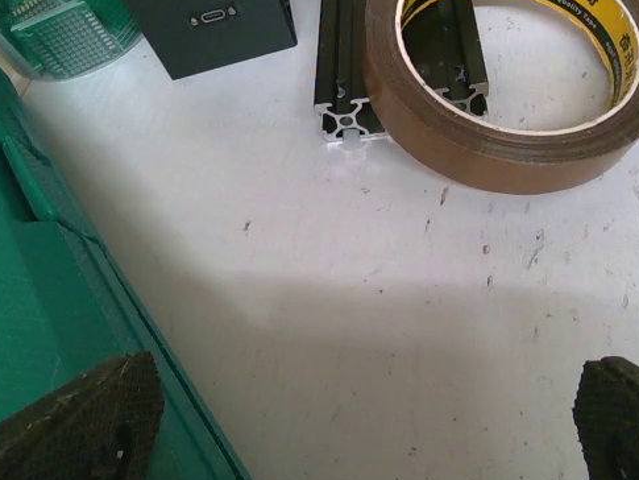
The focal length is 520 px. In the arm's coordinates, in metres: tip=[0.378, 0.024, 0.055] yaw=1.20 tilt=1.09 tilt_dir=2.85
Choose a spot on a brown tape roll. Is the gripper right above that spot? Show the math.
Brown tape roll: pixel (519, 56)
Spot straight below the gripper: (407, 447)
Offset right in the picture ≈ 0.053 m
Offset up in the picture ≈ 0.141 m
Picture right, in the arm's axes = (cos(yaw), sin(yaw)) = (cos(1.20), sin(1.20)) = (0.362, 0.932)
Picture up, in the arm's axes = (-sin(yaw), cos(yaw)) = (-0.932, 0.362)
Move = offset right × picture right + offset up × picture up = 0.053 × (0.362, 0.932) + 0.141 × (-0.932, 0.362) = (-0.112, 0.100) m
New position = tip + move = (0.378, 0.024) + (-0.112, 0.100) = (0.266, 0.124) m
Length of the move = √((-0.112)² + 0.100²) = 0.150 m
Lined up (within 0.02 m)? 0.150 ≥ 0.02, so no
